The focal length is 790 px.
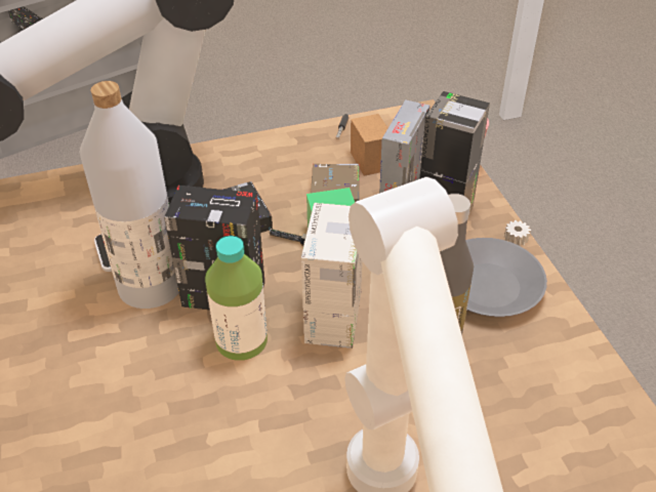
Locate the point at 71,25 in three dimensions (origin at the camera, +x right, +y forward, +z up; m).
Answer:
(-0.324, 1.003, 0.279)

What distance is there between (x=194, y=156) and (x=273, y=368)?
1.339 feet

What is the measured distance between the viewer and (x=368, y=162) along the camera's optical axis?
123.0 cm

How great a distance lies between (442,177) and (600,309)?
1.076m

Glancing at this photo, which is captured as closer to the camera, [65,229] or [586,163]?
[65,229]

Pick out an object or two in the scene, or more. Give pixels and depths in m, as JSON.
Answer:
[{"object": "box", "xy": [330, 278], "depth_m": 0.916}, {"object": "bottle", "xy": [129, 200], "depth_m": 0.922}]

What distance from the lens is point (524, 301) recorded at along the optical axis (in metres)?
1.038

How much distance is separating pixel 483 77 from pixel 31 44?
6.630 ft

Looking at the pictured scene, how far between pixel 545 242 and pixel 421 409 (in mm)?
1745

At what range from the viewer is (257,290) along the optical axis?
92.3 cm

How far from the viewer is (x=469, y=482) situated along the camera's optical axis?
0.482 meters

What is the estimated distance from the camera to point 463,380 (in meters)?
0.524

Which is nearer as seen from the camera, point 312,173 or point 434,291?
point 434,291

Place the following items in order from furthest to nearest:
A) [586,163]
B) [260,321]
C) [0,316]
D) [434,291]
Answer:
[586,163]
[0,316]
[260,321]
[434,291]

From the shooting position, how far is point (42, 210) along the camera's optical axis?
1.192 meters

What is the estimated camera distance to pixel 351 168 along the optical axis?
3.986ft

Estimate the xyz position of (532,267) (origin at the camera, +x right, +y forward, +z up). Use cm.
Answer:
(27.7, 107.6, -2.8)

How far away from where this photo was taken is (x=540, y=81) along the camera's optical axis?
9.048ft
